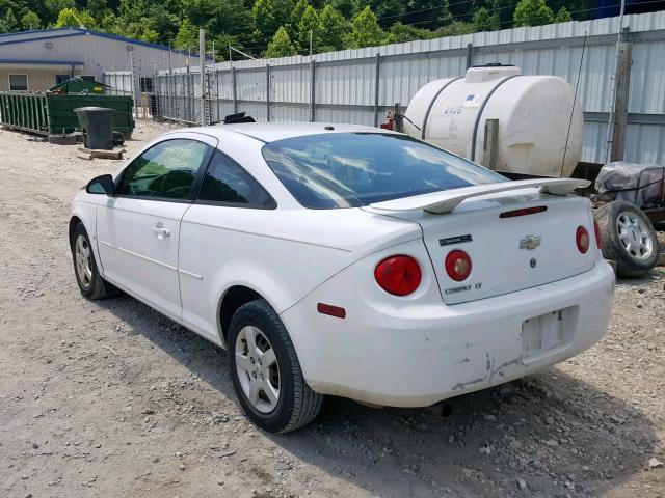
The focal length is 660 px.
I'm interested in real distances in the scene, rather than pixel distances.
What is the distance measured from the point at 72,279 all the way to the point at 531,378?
14.4 ft

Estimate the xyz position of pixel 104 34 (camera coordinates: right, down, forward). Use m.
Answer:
(-17.84, -16.78, 51.56)

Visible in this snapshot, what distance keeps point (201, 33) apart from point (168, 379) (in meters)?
14.6

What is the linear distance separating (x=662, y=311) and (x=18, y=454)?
4763mm

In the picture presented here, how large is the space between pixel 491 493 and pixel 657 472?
0.85 m

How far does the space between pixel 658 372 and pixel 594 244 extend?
4.19ft

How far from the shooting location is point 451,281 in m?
2.87

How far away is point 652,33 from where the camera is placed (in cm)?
959

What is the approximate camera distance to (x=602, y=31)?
10297mm

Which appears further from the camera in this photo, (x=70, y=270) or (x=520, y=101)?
(x=520, y=101)

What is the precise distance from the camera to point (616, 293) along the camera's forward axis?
5.86 m

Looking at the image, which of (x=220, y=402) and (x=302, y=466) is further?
(x=220, y=402)

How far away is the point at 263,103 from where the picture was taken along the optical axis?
2238 cm

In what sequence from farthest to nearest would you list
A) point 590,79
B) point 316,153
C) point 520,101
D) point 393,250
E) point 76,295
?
point 590,79 → point 520,101 → point 76,295 → point 316,153 → point 393,250

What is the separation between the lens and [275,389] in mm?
3379

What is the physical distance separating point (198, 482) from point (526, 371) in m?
1.61

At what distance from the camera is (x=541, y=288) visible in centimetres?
315

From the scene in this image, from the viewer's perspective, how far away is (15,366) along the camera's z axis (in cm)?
437

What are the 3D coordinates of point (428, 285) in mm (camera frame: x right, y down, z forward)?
(411, 158, 2820)

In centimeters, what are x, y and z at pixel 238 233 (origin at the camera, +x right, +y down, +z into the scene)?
(-50, -8, 347)

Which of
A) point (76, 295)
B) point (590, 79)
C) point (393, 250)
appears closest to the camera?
point (393, 250)

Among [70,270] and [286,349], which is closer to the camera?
[286,349]

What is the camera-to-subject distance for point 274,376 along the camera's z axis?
3.40 metres
